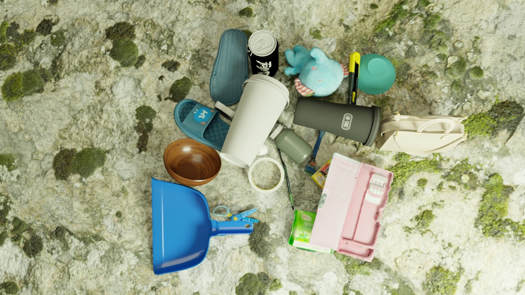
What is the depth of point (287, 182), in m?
0.990
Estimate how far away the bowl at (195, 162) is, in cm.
97.4
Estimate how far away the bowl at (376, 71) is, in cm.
102.7
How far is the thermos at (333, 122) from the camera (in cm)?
97.0
